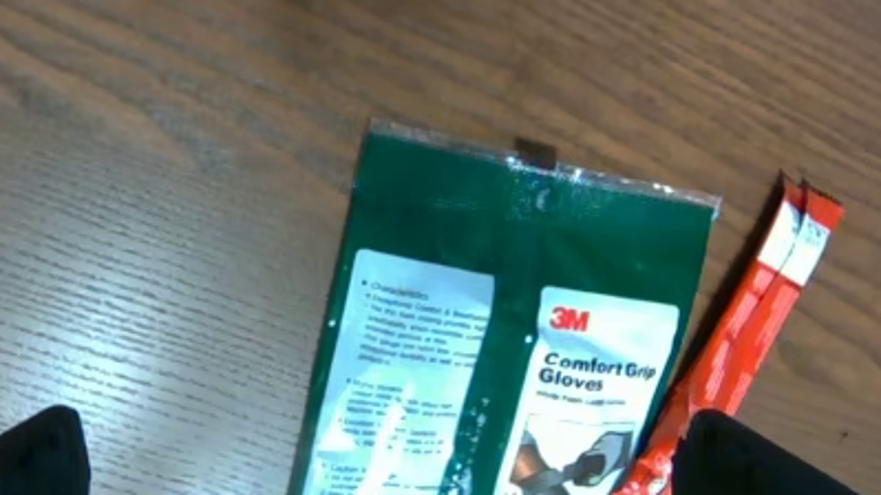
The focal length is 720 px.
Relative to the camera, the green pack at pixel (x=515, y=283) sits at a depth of 0.26 metres.
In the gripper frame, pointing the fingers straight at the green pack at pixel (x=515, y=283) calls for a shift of 0.05 metres to the right and 0.07 metres down.
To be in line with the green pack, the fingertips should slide 0.05 metres to the right.
